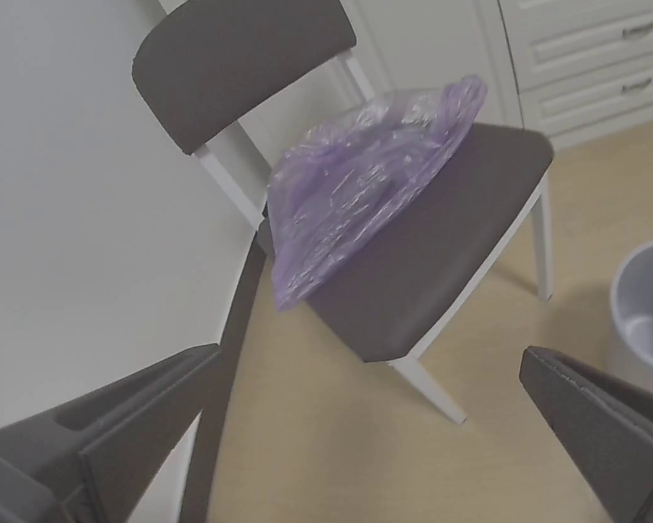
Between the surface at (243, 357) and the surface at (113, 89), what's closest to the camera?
the surface at (113, 89)

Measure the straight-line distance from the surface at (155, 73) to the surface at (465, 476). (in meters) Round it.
0.87m

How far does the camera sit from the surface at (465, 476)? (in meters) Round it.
0.56m

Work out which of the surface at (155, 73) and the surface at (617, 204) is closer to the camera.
the surface at (155, 73)

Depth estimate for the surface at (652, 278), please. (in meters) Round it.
0.42m

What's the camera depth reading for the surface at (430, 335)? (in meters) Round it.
0.39m

